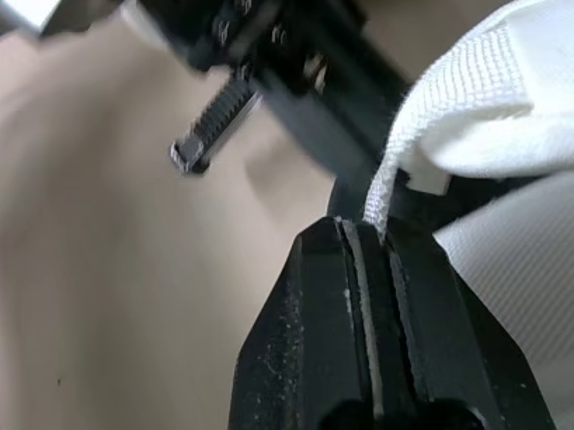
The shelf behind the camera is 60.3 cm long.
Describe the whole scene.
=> A black gripper reaches up from the bottom of the photo and meets the edge of some white textured fabric on the right. Behind it is a blurry black object with a ridged dark piece sticking out from it. They are over a plain beige surface.
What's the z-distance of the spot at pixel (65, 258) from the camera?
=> 252 mm
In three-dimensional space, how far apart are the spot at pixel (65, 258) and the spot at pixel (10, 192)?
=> 68 mm
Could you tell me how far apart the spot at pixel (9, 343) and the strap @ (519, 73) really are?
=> 248 mm
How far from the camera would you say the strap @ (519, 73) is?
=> 76 mm
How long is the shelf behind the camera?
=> 60.3 cm
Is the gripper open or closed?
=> The gripper looks closed, with its black fingers together on the edge of some white fabric.
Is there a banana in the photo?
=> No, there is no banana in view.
